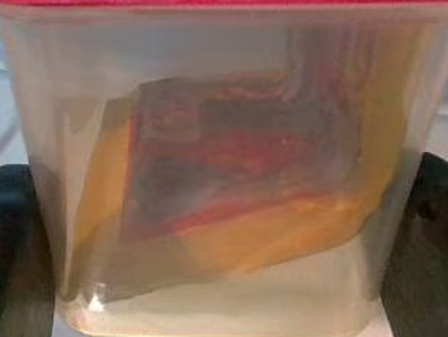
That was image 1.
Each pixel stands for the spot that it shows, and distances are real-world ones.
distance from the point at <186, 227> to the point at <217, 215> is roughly 5mm
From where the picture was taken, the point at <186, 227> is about 85mm away.
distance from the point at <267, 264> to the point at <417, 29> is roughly 40mm
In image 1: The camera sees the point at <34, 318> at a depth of 77mm.
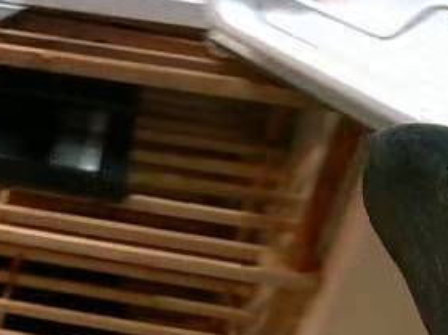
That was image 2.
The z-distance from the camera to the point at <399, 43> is 340mm.
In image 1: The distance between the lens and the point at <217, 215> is 84mm.
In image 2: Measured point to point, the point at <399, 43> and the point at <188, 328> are 542mm apart.
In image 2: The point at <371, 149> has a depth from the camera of 108mm.
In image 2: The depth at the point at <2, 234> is 575mm.
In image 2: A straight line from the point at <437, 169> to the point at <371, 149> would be 20mm long.
